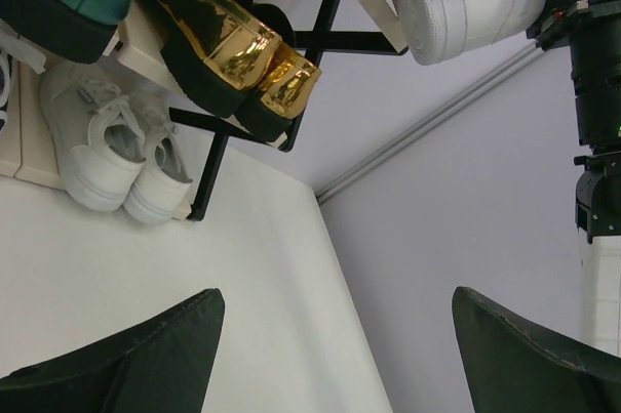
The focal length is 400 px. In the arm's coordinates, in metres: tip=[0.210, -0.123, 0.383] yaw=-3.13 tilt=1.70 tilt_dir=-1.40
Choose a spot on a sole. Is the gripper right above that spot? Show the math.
Sole: pixel (63, 31)
Going straight down, the gripper lands: below the picture
Gap right in the picture ≈ -0.165 m
Gap up in the picture ≈ 0.196 m
Picture right, in the arm's axes = (cos(yaw), sin(yaw)) = (cos(-3.13), sin(-3.13)) = (-1.000, -0.012)
Picture up, in the arm's axes = (-sin(yaw), cos(yaw)) = (0.012, -1.000)
Move = gap right · picture right + gap up · picture up = -0.165 · (-1.000, -0.012) + 0.196 · (0.012, -1.000) = (0.167, -0.194) m
Goal = tip + move = (0.210, -0.123) + (0.167, -0.194) = (0.377, -0.317) m
Distance to move = √(0.167² + (-0.194)²) = 0.256 m
Lined up (within 0.02 m)? 0.256 ≥ 0.02, so no
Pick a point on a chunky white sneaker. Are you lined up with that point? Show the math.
Chunky white sneaker: pixel (99, 137)
Going straight down, the gripper lands: below the picture
Gap right in the picture ≈ -0.120 m
Gap up in the picture ≈ 0.328 m
Picture right, in the arm's axes = (cos(yaw), sin(yaw)) = (cos(-3.13), sin(-3.13)) = (-1.000, -0.012)
Picture up, in the arm's axes = (-sin(yaw), cos(yaw)) = (0.012, -1.000)
Move = gap right · picture right + gap up · picture up = -0.120 · (-1.000, -0.012) + 0.328 · (0.012, -1.000) = (0.124, -0.327) m
Goal = tip + move = (0.210, -0.123) + (0.124, -0.327) = (0.334, -0.450) m
Distance to move = √(0.124² + (-0.327)²) = 0.350 m
Lined up (within 0.02 m)? 0.350 ≥ 0.02, so no
